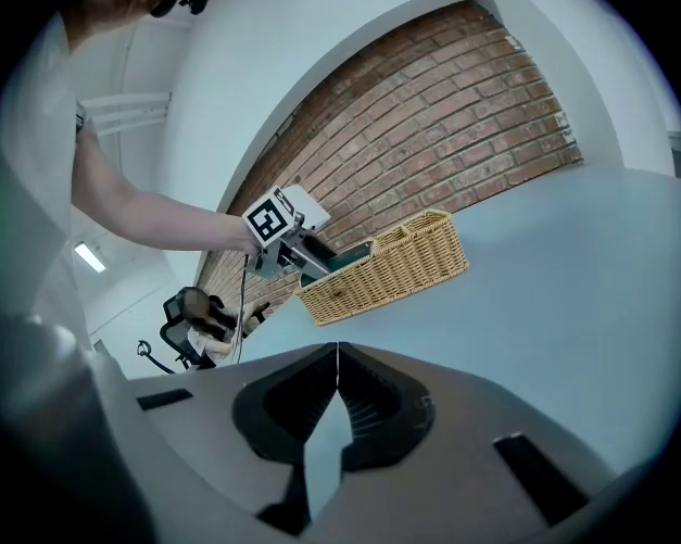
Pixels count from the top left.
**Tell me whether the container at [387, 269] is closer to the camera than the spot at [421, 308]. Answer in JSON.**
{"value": false}

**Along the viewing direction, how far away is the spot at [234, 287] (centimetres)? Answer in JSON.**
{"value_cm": 159.1}

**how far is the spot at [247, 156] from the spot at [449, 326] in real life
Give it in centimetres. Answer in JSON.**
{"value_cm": 93.1}

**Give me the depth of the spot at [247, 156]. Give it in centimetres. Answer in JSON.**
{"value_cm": 60.8}

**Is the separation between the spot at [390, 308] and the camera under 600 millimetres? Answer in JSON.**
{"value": true}

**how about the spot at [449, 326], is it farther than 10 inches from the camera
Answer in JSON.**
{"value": false}

